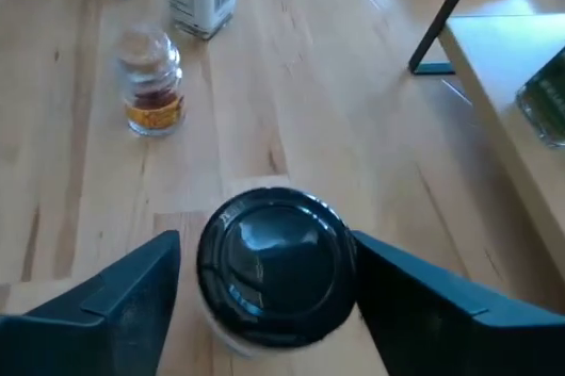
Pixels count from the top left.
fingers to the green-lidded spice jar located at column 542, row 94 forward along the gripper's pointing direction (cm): 9.7
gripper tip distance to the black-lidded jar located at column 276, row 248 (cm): 2.0
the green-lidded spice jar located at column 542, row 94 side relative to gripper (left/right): right
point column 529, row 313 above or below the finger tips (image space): below
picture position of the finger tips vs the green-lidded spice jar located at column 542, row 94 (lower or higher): lower
